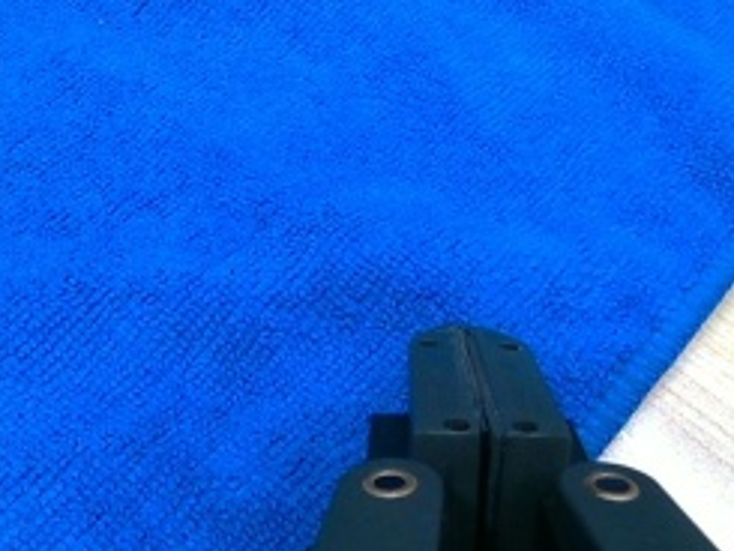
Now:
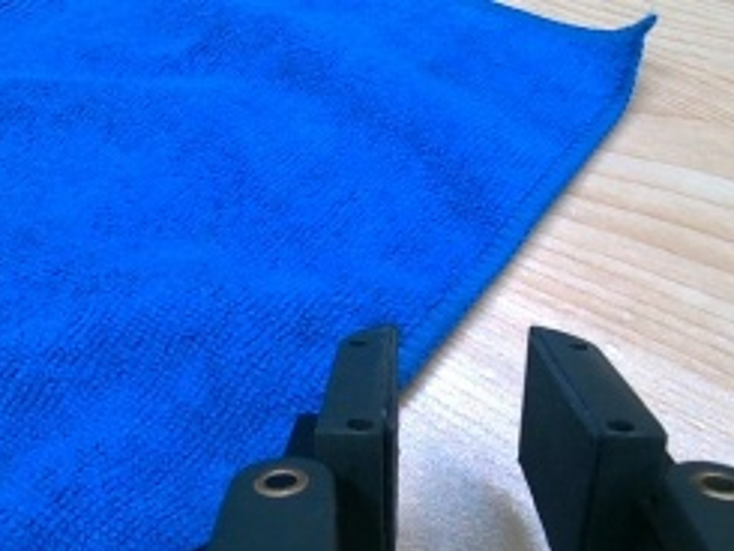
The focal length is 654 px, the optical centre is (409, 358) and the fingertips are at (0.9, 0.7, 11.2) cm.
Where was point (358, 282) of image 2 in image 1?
[604, 251]
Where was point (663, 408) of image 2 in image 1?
out of view
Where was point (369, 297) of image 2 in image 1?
[622, 270]
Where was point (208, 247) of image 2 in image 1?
[423, 188]
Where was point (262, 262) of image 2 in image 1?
[485, 212]
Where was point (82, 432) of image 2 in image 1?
[303, 393]
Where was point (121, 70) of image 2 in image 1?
out of view
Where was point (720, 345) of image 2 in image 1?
out of view
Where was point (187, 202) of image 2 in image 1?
[391, 131]
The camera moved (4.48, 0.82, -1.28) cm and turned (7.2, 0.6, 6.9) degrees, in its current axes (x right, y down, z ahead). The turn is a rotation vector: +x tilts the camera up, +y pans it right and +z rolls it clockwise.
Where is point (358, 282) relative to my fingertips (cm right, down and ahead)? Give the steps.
Match in image 1: (604, 251)
Lens distortion: small
Corrected for the turn = (604, 251) rotated by (-7.2, -0.6, -6.9) degrees = (585, 312)
Disparity in x = 585 − 358 = 227 px
Pixels from centre = 585 − 409 = 176 px
Depth = (focal length × move right − pixels from centre × move ahead) / disparity = (654 × 4.48 − 176 × (-1.28)) / 227 = (2929.92 − (-225.28)) / 227 = 3155.2 / 227 = 13.9 cm
Right of the camera = (x − centre x) × depth / focal length = (358 − 409) × 13.9 / 654 = -1.1 cm
Down from the camera = (y − centre y) × depth / focal length = (282 − 358) × 13.9 / 654 = -1.6 cm
Offset = (right, down, depth) − fingertips = (-1.1, -1.6, 13.9) − (0.9, 0.7, 11.2) = (-2.0, -2.3, 2.7) cm
Between the fingers? no
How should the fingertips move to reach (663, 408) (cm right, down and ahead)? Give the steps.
Match in image 1: out of view, so can't triangulate
Depth ≈ 12.9 cm
Right of the camera = (x − centre x) × depth / focal length = (663 − 409) × 12.9 / 654 = 5.0 cm
Down from the camera = (y − centre y) × depth / focal length = (408 − 358) × 12.9 / 654 = 1.0 cm
Offset = (right, down, depth) − fingertips = (5.0, 1.0, 12.9) − (0.9, 0.7, 11.2) = (4.1, 0.3, 1.7) cm
Between the fingers? maybe
